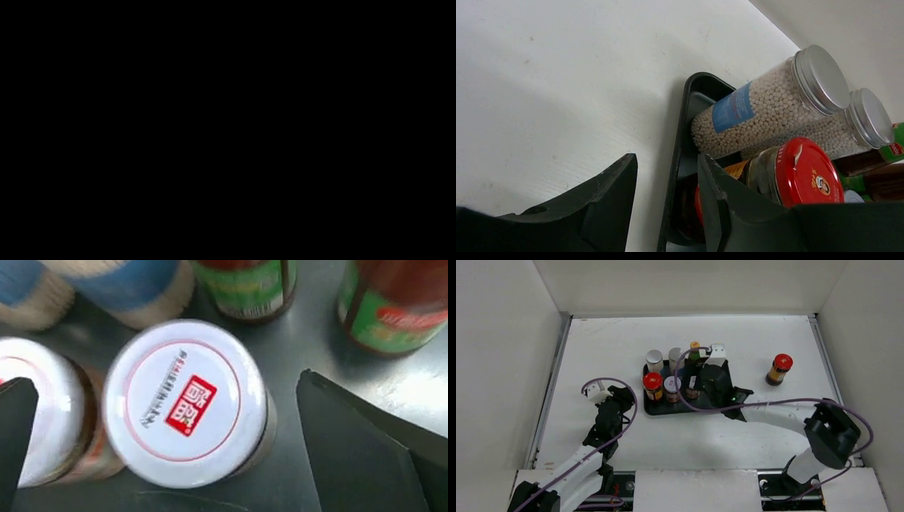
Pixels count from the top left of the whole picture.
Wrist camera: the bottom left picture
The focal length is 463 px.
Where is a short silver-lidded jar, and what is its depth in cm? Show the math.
Position in the image: (188, 402)
Endpoints: (149, 329), (218, 479)
Size in the image = sqrt((218 - 149)^2 + (479 - 329)^2) = 165 px
True size ≈ 6.1 cm
Distance = focal length * true size / size in the image = 463 * 6.1 / 165 = 17.1 cm
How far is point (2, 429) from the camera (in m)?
0.12
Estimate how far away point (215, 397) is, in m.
0.17
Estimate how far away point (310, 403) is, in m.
0.14
